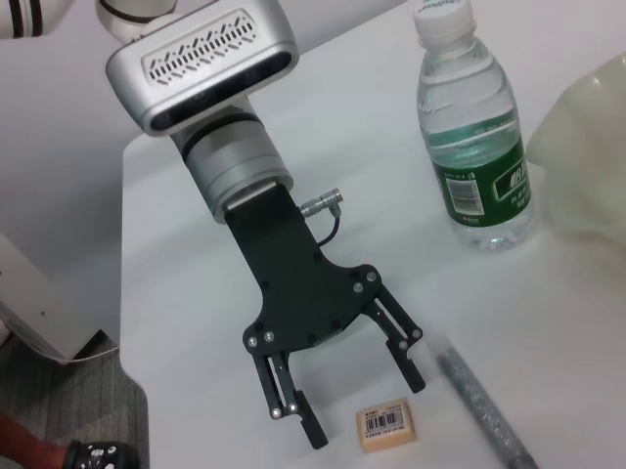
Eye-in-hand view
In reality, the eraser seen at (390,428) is 3.3 cm wide.
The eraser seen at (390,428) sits 34.4 cm from the camera.
